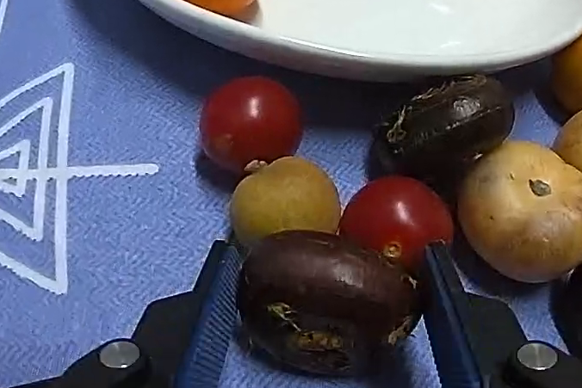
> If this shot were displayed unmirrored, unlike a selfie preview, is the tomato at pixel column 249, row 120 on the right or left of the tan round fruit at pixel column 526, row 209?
left
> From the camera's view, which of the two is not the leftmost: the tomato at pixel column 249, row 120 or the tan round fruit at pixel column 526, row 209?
the tan round fruit
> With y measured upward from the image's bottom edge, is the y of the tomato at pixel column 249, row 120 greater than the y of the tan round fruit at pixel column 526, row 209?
yes
